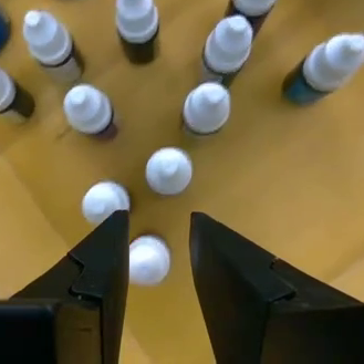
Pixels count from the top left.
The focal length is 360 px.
jaw tip to the little food coloring bottles near (168,172) distance - 0.030 meters
the rectangular plastic tray near (352,187) depth along approach from the gripper tips - 0.053 meters
the rectangular plastic tray near (352,187) horizontal side vs hand - right
